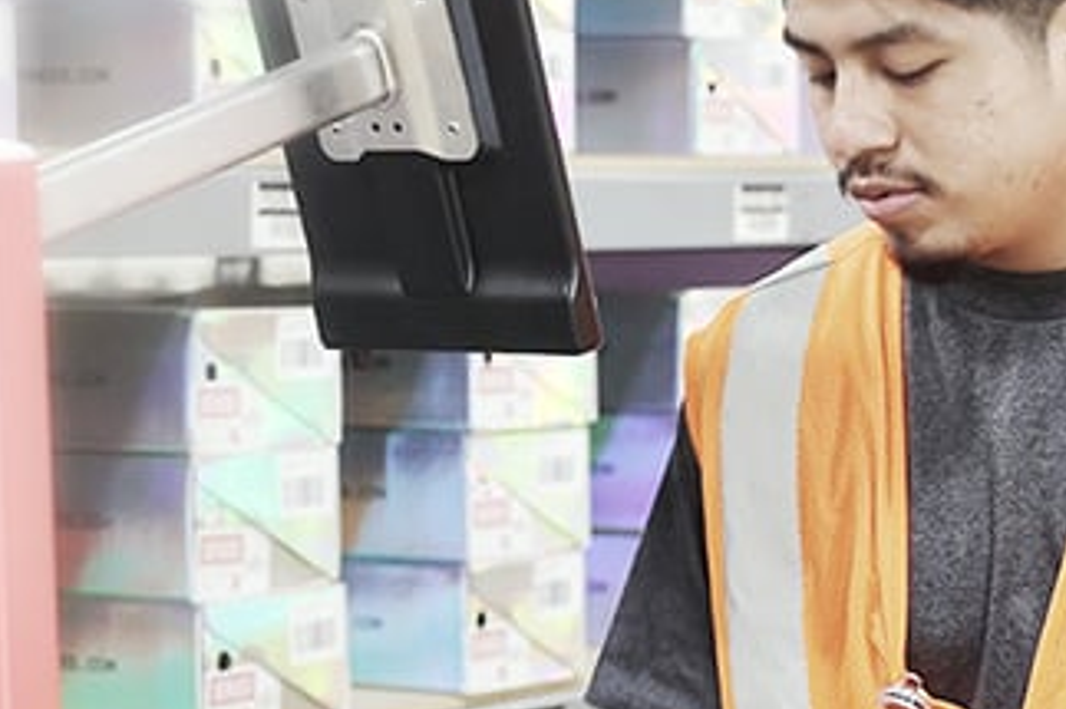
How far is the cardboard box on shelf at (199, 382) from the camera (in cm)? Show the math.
Opposite edges: (52, 378), (341, 378)
Real span: about 21.1 cm
Span in the image = 341 - 52 = 289 px
Focal length: about 3140 px
Depth = focal length * real span / span in the image = 3140 * 21.1 / 289 = 229.3 cm
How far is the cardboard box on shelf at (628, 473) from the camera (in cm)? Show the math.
Opposite edges: (630, 411), (630, 535)
Real span: about 11.4 cm
Span in the image = 535 - 411 = 124 px
Depth = focal length * real span / span in the image = 3140 * 11.4 / 124 = 288.7 cm
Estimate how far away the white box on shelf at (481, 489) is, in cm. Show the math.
Opposite edges: (342, 498), (590, 496)
Real span: about 20.6 cm
Span in the image = sqrt((590 - 342)^2 + (498 - 496)^2) = 248 px
Depth = focal length * real span / span in the image = 3140 * 20.6 / 248 = 260.8 cm
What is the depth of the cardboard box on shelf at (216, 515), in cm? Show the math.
Opposite edges: (57, 528), (341, 524)
Real span: about 20.9 cm
Span in the image = sqrt((341 - 57)^2 + (528 - 524)^2) = 284 px
Depth = focal length * real span / span in the image = 3140 * 20.9 / 284 = 231.1 cm
